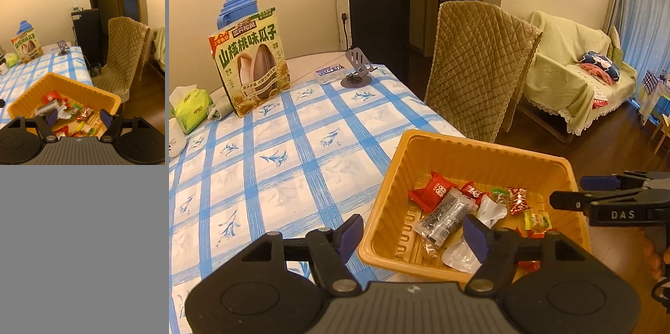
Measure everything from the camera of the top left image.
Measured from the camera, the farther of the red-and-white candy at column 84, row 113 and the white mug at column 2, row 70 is the white mug.
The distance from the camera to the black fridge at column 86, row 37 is 99.4 centimeters.
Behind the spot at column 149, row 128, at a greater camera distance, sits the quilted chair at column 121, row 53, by 65.7 centimeters.
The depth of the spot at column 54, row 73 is 33.5 centimeters.
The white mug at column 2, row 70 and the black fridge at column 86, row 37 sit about 92.8 centimeters from each other.
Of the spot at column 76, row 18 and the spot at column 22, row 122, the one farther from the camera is the spot at column 76, row 18.
